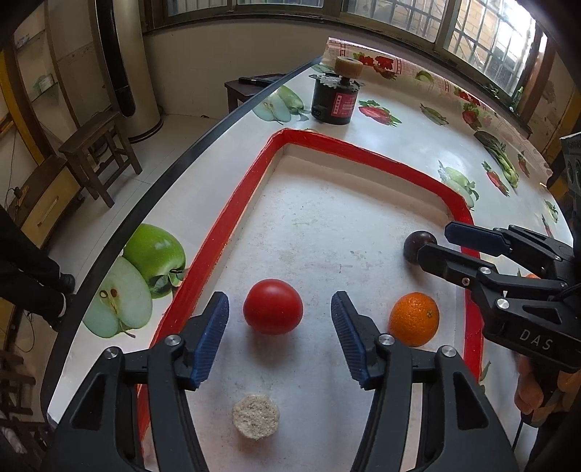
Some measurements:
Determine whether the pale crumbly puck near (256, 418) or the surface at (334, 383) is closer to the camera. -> pale crumbly puck near (256, 418)
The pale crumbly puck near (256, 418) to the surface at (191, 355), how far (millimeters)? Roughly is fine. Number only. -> 49
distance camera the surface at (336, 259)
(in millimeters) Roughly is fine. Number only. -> 158
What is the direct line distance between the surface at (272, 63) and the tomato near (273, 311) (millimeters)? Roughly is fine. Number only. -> 1469
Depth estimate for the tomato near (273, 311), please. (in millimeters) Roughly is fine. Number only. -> 112
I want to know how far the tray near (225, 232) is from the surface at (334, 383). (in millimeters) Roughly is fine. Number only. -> 119
